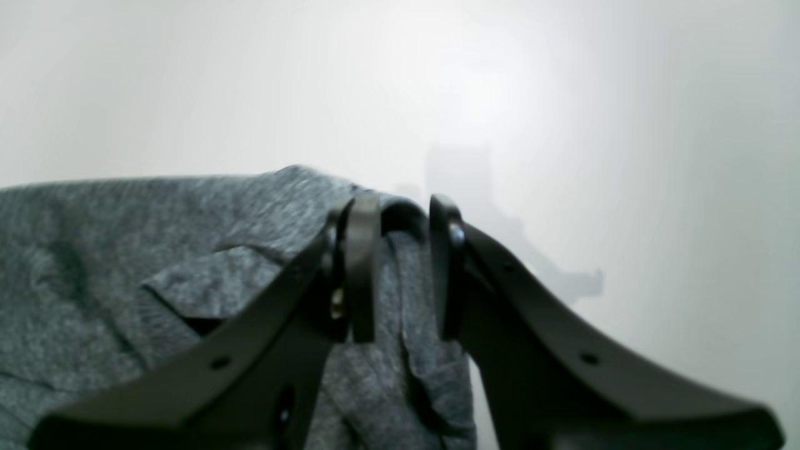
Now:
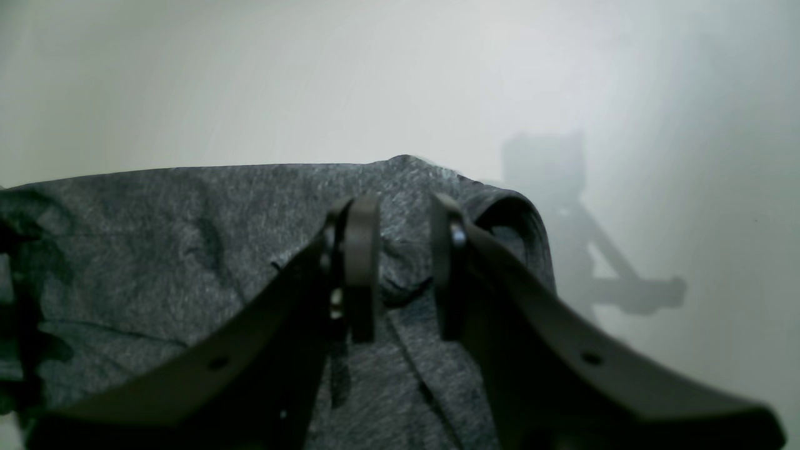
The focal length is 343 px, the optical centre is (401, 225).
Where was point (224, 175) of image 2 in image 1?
[84, 190]
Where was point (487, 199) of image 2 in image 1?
[379, 205]
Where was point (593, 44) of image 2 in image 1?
[470, 62]
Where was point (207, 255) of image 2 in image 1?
[64, 283]
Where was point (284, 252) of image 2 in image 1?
[160, 273]
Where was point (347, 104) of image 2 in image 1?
[234, 111]
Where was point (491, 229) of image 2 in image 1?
[388, 233]
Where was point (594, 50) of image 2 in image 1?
[471, 68]
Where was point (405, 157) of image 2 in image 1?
[296, 167]
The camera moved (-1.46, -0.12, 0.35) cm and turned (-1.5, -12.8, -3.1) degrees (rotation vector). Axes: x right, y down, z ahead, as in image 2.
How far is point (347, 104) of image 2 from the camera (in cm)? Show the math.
Same point in image 1: (234, 111)
Lens distortion: small
With the camera's turn undone = (234, 111) rotated by (1.5, 12.8, 3.1) degrees = (326, 104)
Shift in x = 326 - 347 = -21 px
Pixels from centre = 326 - 401 = -75 px
Depth = (focal length * move right - pixels from centre * move ahead) / shift = (343 * (-1.46) - (-75) * 0.35) / (-21) = (-500.78 - (-26.25)) / (-21) = -474.53 / (-21) = 22.6 cm
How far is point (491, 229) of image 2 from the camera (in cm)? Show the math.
Same point in image 1: (388, 233)
Lens distortion: small
With the camera's turn undone = (388, 233) rotated by (1.5, 12.8, 3.1) degrees = (465, 225)
Shift in x = 465 - 491 = -26 px
Pixels from centre = 465 - 401 = 64 px
Depth = (focal length * move right - pixels from centre * move ahead) / shift = (343 * (-1.46) - 64 * 0.35) / (-26) = (-500.78 - 22.4) / (-26) = -523.18 / (-26) = 20.1 cm
